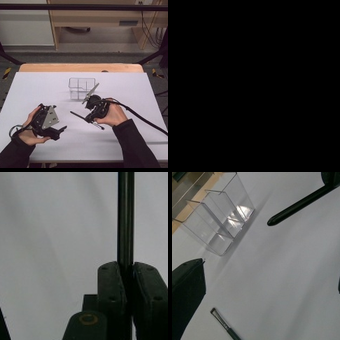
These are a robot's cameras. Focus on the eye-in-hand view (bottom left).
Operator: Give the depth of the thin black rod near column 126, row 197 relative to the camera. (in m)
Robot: I'd estimate 0.085m.
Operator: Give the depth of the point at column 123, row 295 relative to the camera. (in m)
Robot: I'd estimate 0.078m.
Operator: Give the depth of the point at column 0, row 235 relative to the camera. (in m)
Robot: I'd estimate 0.250m.
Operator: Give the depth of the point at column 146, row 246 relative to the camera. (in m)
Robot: I'd estimate 0.211m.
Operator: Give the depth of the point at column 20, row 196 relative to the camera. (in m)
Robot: I'd estimate 0.252m.
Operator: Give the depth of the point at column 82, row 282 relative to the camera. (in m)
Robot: I'd estimate 0.220m.
